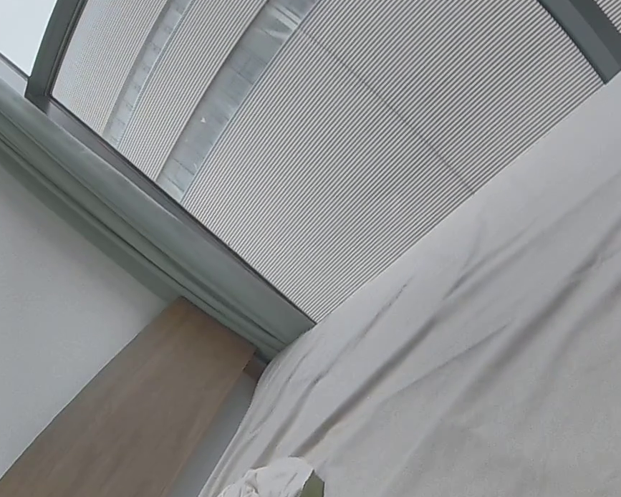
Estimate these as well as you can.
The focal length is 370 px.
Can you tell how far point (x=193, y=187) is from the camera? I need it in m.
The depth is 1.46 m.
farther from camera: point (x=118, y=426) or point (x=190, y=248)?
I'd go with point (x=190, y=248).
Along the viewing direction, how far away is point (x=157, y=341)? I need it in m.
It's about 1.25 m away.
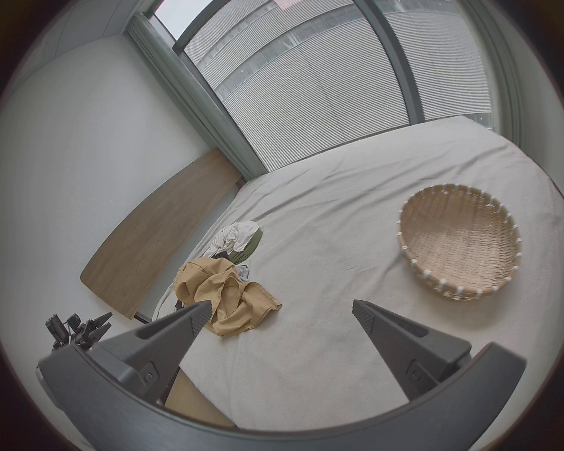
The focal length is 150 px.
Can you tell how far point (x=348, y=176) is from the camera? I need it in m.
The depth is 0.64 m.
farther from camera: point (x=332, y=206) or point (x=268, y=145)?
I'd go with point (x=268, y=145).
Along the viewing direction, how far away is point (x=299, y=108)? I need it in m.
It's about 1.01 m away.
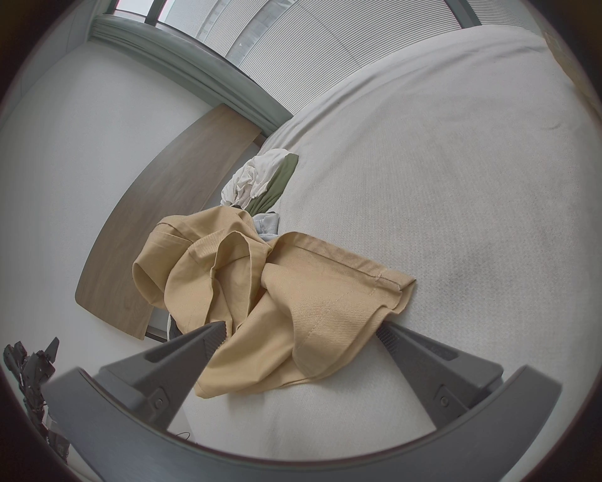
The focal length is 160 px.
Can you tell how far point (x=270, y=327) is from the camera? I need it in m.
The depth is 0.13 m.
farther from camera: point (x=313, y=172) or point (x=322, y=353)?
I'd go with point (x=313, y=172).
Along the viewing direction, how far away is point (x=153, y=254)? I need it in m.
It's about 0.18 m away.
